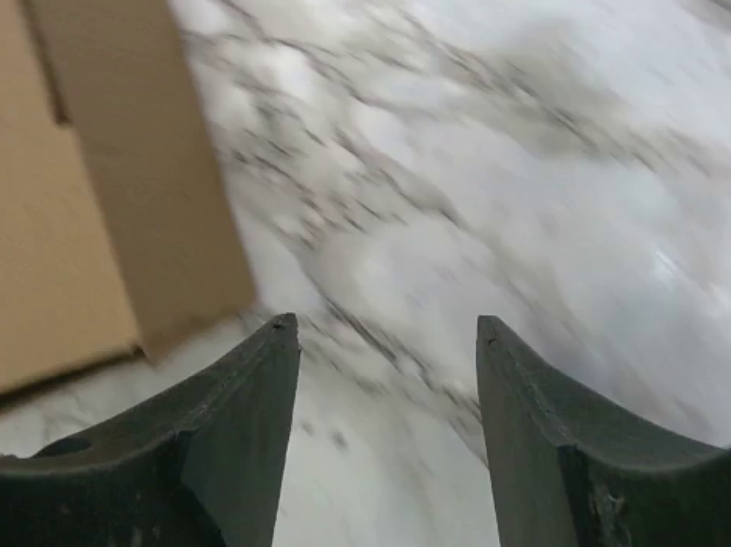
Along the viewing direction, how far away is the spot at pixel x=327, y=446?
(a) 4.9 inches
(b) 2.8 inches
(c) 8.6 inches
c
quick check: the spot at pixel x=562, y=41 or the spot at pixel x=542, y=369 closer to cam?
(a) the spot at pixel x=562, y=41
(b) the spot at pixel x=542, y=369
b
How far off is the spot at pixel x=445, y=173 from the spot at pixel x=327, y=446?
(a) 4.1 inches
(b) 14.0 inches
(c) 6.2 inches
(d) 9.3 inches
a
